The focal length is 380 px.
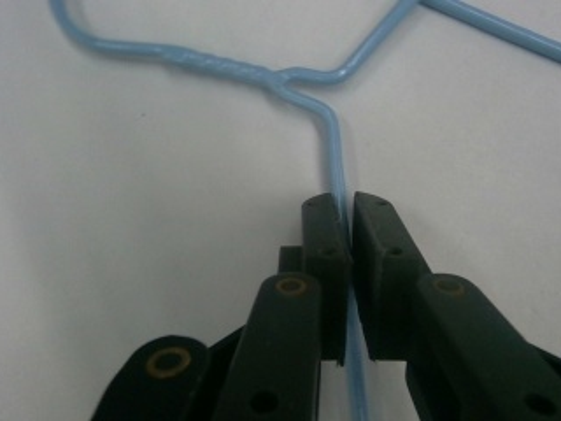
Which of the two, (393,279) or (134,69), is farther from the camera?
(134,69)

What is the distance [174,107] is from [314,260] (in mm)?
74

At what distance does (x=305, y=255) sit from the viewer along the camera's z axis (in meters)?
0.07

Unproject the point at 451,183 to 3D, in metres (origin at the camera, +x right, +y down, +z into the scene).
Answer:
(0.050, -0.008, 0.109)

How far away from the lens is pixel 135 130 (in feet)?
0.40

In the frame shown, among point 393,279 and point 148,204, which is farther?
point 148,204

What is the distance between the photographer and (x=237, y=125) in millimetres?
118

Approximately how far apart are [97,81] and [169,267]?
0.06m

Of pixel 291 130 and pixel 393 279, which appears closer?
pixel 393 279

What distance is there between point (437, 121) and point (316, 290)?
0.07 metres

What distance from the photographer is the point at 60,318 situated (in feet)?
0.38

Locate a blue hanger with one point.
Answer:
(335, 149)

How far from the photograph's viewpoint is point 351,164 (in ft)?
0.37

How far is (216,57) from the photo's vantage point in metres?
0.12

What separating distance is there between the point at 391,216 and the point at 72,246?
0.10 m

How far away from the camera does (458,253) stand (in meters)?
0.11

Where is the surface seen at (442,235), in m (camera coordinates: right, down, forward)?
(0.047, 0.007, 0.107)

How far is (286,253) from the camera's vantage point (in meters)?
0.09
